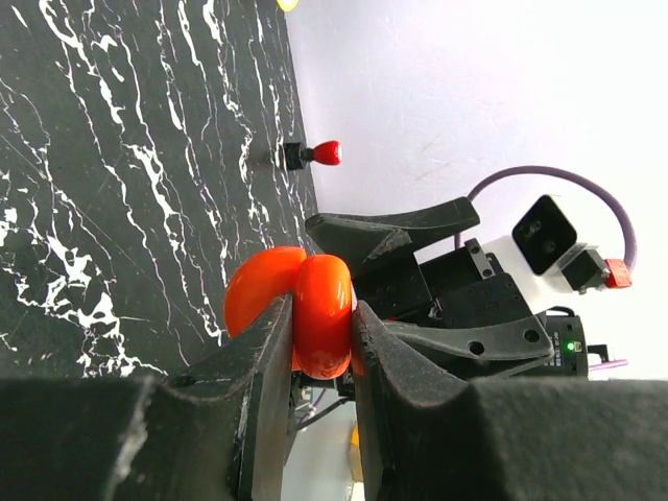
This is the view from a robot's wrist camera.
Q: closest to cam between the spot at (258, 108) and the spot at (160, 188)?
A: the spot at (160, 188)
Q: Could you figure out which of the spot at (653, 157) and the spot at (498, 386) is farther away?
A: the spot at (653, 157)
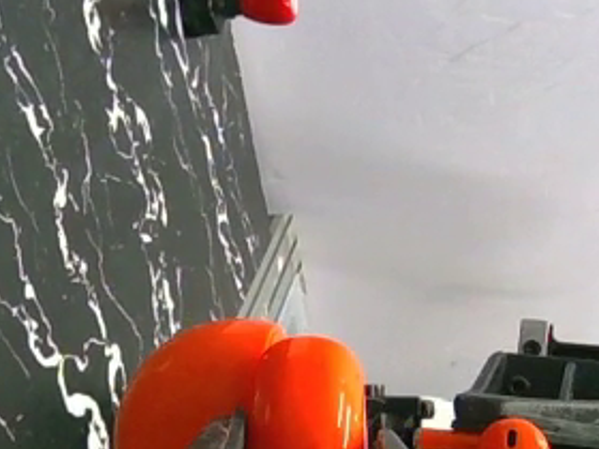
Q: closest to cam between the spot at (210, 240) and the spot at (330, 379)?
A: the spot at (330, 379)
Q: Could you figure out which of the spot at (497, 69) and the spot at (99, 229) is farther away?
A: the spot at (497, 69)
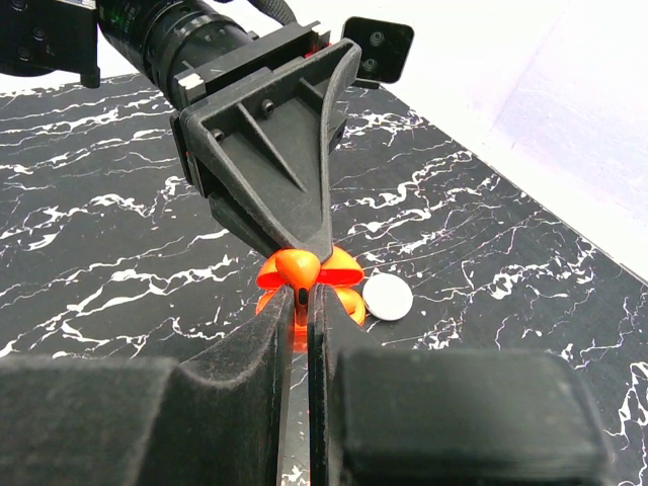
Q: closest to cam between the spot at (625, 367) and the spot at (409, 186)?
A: the spot at (625, 367)
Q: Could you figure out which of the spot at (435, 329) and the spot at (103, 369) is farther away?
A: the spot at (435, 329)
